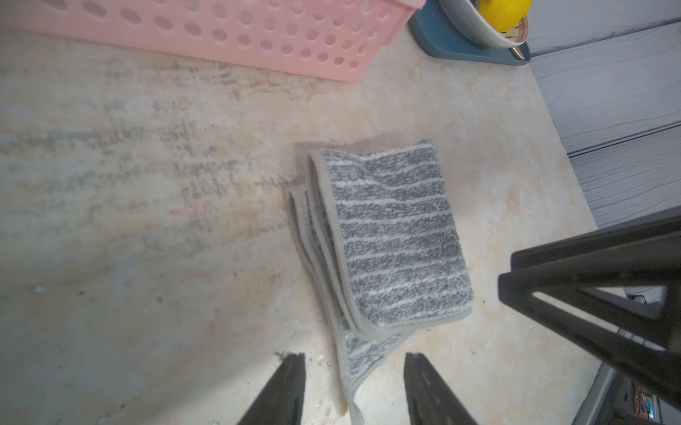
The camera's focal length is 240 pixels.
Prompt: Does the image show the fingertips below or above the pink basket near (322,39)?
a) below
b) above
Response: a

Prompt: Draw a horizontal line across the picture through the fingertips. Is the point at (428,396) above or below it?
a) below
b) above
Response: a

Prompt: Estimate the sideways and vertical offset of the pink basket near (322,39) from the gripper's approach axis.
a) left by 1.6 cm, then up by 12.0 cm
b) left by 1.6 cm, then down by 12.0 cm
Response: a

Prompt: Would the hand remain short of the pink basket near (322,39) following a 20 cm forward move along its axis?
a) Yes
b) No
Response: b

